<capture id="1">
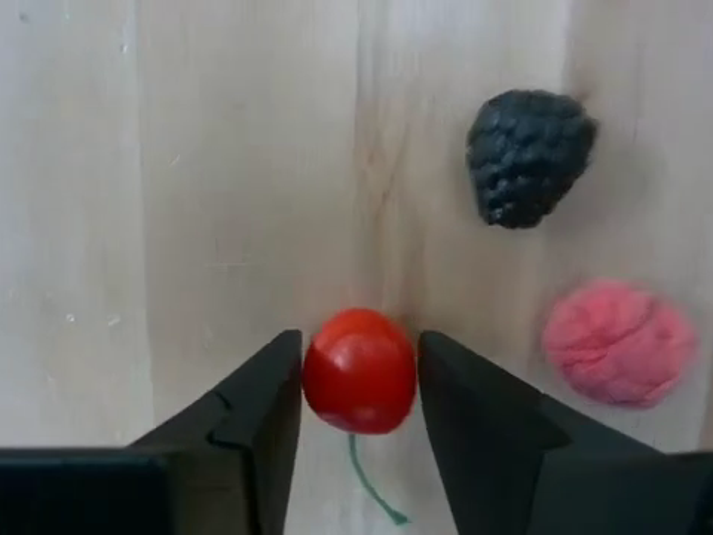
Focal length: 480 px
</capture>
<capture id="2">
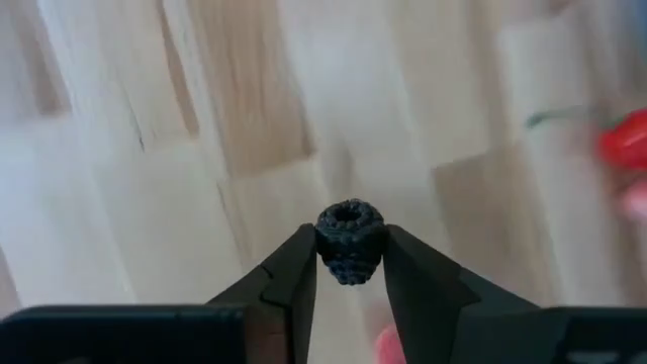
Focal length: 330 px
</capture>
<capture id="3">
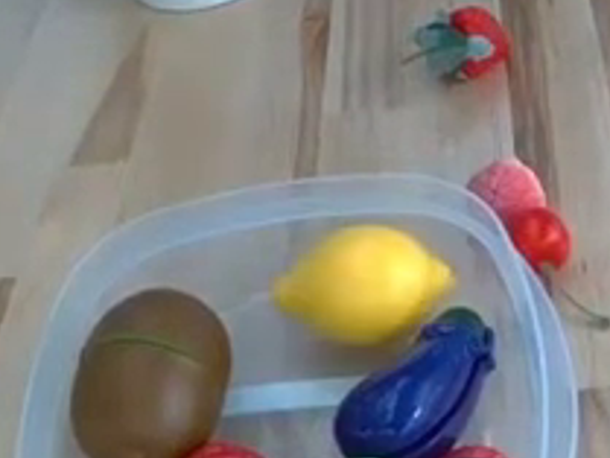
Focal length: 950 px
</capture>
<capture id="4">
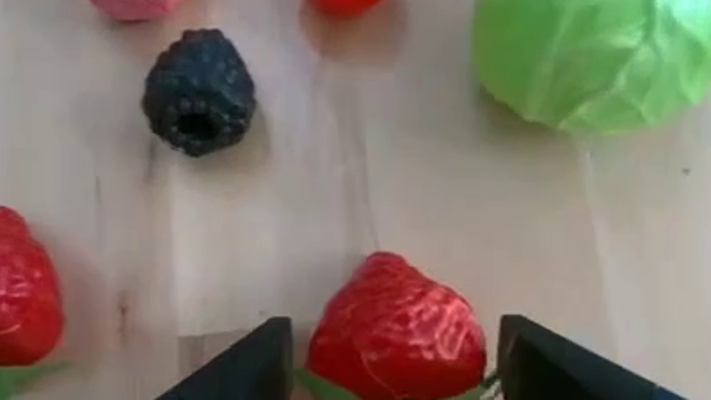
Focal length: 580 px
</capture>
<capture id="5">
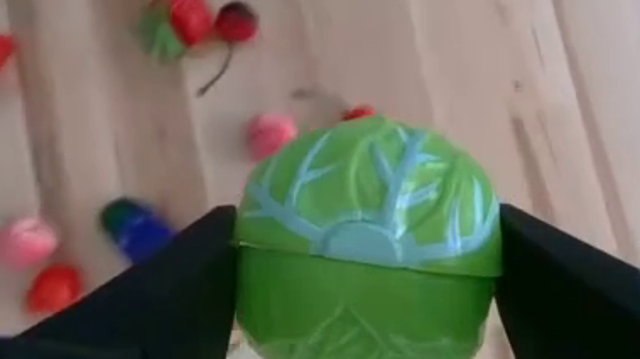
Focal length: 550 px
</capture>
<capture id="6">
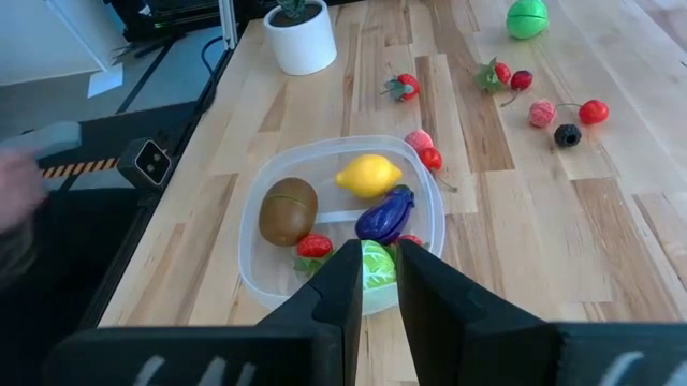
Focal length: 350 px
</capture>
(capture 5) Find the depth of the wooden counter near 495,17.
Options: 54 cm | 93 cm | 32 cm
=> 32 cm
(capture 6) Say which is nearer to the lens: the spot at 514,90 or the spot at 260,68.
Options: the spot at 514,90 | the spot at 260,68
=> the spot at 514,90
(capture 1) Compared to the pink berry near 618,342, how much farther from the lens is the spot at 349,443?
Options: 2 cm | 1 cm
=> 2 cm
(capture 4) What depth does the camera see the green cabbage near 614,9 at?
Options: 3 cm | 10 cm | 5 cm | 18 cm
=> 10 cm
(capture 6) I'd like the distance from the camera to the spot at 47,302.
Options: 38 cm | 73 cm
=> 38 cm
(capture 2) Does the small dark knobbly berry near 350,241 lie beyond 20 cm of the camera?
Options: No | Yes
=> No
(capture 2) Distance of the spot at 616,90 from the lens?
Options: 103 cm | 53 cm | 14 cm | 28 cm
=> 14 cm
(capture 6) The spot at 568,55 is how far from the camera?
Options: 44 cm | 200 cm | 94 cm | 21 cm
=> 44 cm
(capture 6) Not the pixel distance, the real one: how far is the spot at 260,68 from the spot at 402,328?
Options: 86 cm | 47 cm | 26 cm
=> 47 cm
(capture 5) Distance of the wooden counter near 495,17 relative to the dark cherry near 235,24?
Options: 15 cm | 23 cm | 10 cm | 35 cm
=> 15 cm
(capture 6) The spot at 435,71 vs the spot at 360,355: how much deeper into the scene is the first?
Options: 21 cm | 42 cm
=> 21 cm
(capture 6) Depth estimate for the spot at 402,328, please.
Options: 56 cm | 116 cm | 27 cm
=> 27 cm
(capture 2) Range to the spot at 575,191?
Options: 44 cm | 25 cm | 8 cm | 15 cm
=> 15 cm
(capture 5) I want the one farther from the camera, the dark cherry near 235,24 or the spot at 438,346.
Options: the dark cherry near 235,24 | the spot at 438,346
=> the dark cherry near 235,24
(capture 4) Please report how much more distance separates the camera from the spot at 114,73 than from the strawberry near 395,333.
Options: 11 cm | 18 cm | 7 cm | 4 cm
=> 4 cm
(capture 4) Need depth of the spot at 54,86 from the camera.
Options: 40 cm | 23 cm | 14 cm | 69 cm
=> 14 cm
